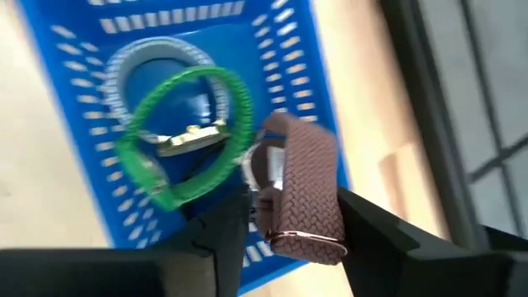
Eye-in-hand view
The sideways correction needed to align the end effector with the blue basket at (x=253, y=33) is 0.7 in to the left.
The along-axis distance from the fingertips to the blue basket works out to 3.5 in.
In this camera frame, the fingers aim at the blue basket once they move up.
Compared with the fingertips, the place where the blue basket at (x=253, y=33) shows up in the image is higher.
